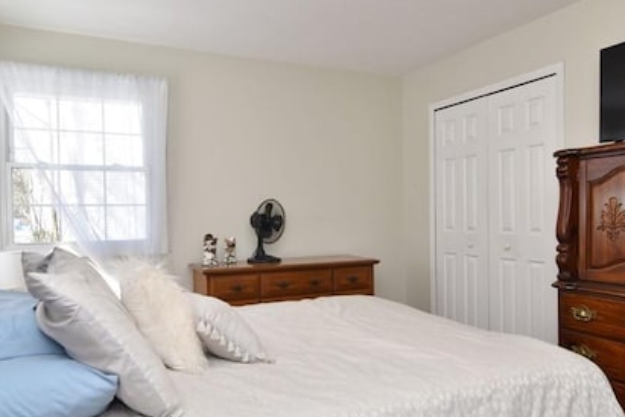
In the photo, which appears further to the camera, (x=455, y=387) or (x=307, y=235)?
(x=307, y=235)

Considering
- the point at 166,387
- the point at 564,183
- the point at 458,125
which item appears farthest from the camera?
the point at 458,125

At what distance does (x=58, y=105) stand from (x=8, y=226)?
90 cm

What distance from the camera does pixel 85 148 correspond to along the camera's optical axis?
3467 millimetres

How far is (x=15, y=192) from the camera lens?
10.9 ft

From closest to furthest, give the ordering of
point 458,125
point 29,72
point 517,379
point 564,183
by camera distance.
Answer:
point 517,379
point 564,183
point 29,72
point 458,125

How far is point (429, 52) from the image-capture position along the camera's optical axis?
4.00 meters

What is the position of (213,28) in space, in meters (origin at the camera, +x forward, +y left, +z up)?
(3.41, 0.70, 1.27)

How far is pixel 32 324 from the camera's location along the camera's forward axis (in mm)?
1248

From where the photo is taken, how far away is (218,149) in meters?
3.96

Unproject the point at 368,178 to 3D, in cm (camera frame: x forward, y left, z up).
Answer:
(458, -54, 28)

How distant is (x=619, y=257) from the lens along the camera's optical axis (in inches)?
95.7

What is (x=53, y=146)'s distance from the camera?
3.37 metres

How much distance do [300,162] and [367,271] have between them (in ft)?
3.74

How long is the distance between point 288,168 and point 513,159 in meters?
1.83

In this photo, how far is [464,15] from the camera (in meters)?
3.26

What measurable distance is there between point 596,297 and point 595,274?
0.43 feet

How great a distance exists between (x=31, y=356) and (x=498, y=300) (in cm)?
325

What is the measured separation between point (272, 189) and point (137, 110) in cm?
125

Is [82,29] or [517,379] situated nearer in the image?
[517,379]

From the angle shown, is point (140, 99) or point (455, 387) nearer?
point (455, 387)

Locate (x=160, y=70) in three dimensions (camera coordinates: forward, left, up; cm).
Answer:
(377, 119, 107)

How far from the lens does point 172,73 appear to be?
3810 mm
